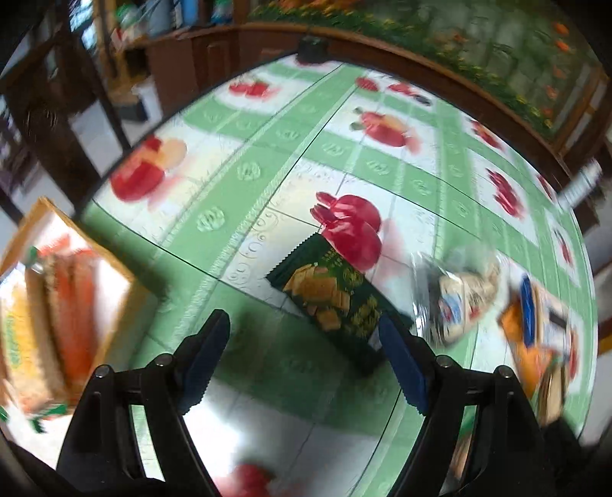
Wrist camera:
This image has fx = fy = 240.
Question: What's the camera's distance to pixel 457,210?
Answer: about 0.202 m

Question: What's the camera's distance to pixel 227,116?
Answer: about 0.234 m

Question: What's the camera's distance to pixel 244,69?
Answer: about 0.299 m

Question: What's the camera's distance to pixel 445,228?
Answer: about 0.188 m

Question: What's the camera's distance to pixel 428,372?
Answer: about 0.066 m

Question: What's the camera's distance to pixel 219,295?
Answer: about 0.143 m

